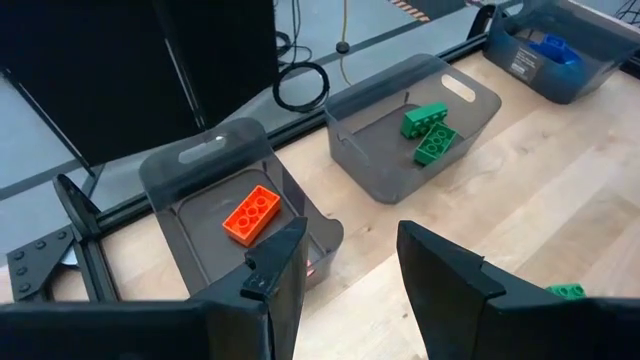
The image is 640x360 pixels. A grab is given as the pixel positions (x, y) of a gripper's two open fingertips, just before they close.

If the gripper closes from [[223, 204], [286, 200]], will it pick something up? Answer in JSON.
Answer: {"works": false, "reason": "slips"}

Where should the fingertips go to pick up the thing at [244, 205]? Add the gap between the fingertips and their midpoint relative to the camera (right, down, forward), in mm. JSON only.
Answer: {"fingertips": [[221, 224], [287, 219]], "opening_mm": 77, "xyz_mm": [-80, 44, 380]}

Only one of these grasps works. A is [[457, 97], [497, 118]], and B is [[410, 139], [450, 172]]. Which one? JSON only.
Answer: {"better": "B", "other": "finger_hits_object"}

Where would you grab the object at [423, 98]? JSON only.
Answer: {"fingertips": [[413, 142], [452, 168]]}

